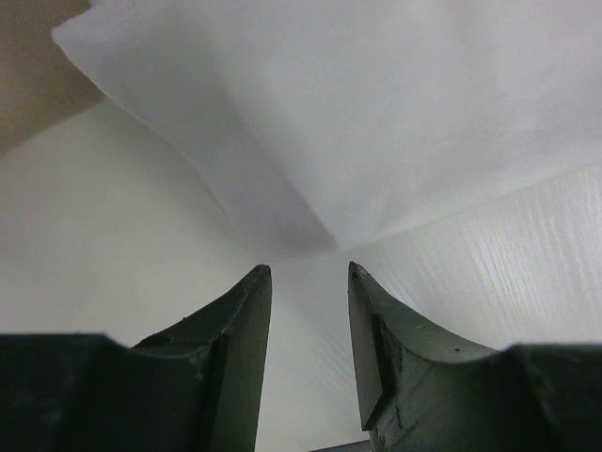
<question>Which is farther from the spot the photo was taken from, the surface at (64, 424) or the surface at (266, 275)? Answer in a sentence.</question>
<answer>Looking at the surface at (64, 424) and the surface at (266, 275), the one further back is the surface at (266, 275).</answer>
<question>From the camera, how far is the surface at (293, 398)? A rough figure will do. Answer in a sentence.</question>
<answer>The surface at (293, 398) lies at roughly 27 centimetres from the camera.</answer>
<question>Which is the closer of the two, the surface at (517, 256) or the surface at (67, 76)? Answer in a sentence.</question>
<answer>Looking at the surface at (517, 256) and the surface at (67, 76), the camera sits closer to the surface at (67, 76).</answer>
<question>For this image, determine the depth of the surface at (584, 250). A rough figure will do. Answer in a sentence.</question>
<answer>The camera sees the surface at (584, 250) at a depth of 17 centimetres.</answer>
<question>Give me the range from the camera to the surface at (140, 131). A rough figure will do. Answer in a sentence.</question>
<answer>The camera depth at the surface at (140, 131) is 16 centimetres.</answer>
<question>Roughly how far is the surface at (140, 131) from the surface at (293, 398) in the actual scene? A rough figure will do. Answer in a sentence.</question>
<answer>The distance from the surface at (140, 131) to the surface at (293, 398) is 21 centimetres.</answer>
